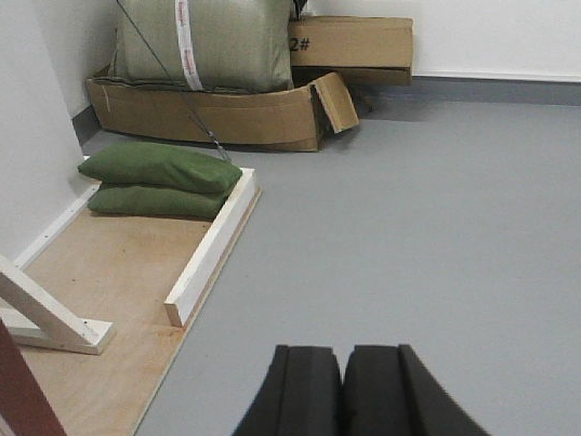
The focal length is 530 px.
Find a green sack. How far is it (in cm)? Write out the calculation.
Position in the image: (124, 162)
Edge pixels: (89, 158), (240, 174)
Apparent size = sqrt((240 - 89)^2 + (174 - 158)^2) = 152 px
Physical size ≈ 47.3 cm
Distance from the camera = focal length * physical size / apparent size = 530 * 47.3 / 152 = 164.9 cm
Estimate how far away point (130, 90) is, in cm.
201.1
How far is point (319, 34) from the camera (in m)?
2.102
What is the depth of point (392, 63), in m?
2.060
